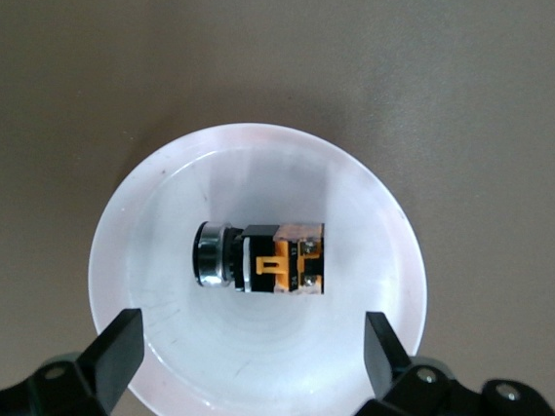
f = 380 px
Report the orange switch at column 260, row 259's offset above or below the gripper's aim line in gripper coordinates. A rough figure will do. Move the gripper 2 centimeters up.
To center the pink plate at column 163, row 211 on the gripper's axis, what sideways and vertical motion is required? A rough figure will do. It's 6 centimeters to the left and 4 centimeters up in the gripper's frame.
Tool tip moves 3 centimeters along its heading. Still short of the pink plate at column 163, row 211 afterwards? yes
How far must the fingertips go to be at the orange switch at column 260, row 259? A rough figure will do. 3 centimeters away.
